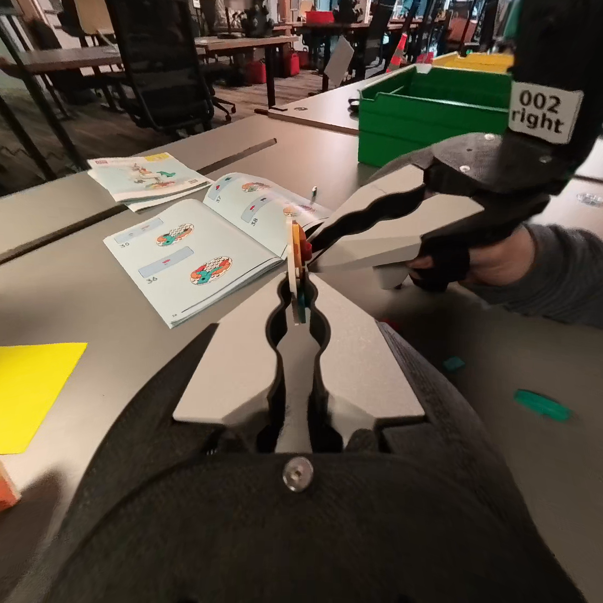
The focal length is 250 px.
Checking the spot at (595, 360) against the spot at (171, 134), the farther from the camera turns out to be the spot at (171, 134).
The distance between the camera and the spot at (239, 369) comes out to 3.0in.
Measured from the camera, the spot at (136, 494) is 1.9in away.
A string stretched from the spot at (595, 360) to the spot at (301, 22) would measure 226.5in.
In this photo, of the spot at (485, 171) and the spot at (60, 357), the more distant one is the spot at (60, 357).
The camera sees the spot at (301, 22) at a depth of 154.6in.
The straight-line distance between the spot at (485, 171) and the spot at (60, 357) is 12.7in.
